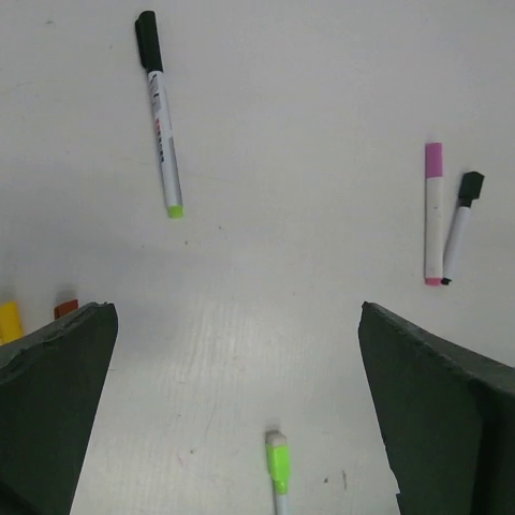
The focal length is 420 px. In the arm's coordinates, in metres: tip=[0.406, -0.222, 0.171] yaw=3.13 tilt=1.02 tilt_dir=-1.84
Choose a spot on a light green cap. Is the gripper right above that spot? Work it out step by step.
Light green cap: pixel (278, 450)
Going straight down, the gripper lands at: (155, 306)
Offset right in the image ≈ 0.086 m
Offset up in the image ≈ -0.101 m
Image right, in the arm's axes = (cos(yaw), sin(yaw)) = (cos(3.13), sin(3.13)) = (-1.000, 0.012)
Image up, in the arm's axes = (-sin(yaw), cos(yaw)) = (-0.012, -1.000)
Move = offset right × image right + offset up × image up = 0.086 × (-1.000, 0.012) + (-0.101) × (-0.012, -1.000) = (-0.085, 0.102) m
Goal = tip + move = (0.406, -0.222) + (-0.085, 0.102) = (0.321, -0.120) m
Length of the move = √((-0.085)² + 0.102²) = 0.133 m
Lined up (within 0.02 m)? 0.133 ≥ 0.02, so no
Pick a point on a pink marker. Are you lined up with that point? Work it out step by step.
Pink marker: pixel (432, 149)
Going straight down, the gripper lands at: (155, 306)
Offset right in the image ≈ 0.229 m
Offset up in the image ≈ 0.133 m
Image right, in the arm's axes = (cos(yaw), sin(yaw)) = (cos(3.13), sin(3.13)) = (-1.000, 0.012)
Image up, in the arm's axes = (-sin(yaw), cos(yaw)) = (-0.012, -1.000)
Move = offset right × image right + offset up × image up = 0.229 × (-1.000, 0.012) + 0.133 × (-0.012, -1.000) = (-0.231, -0.130) m
Goal = tip + move = (0.406, -0.222) + (-0.231, -0.130) = (0.175, -0.352) m
Length of the move = √((-0.231)² + (-0.130)²) = 0.265 m
Lined up (within 0.02 m)? 0.265 ≥ 0.02, so no
